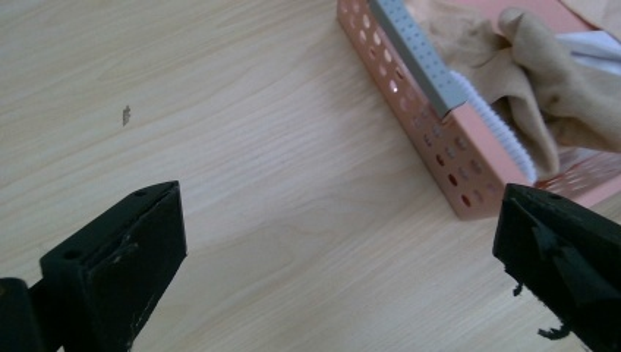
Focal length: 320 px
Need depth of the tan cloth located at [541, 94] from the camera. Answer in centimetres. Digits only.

17.1

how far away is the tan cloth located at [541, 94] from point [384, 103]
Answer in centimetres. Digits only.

10.0

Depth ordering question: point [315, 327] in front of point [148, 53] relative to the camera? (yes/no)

Yes.

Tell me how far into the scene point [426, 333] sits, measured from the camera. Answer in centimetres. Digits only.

20.0

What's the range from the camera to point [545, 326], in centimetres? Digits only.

20.3

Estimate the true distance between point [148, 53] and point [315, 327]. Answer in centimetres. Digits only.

23.8

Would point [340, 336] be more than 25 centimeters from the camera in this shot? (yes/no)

No.

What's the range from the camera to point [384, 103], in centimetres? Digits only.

24.2

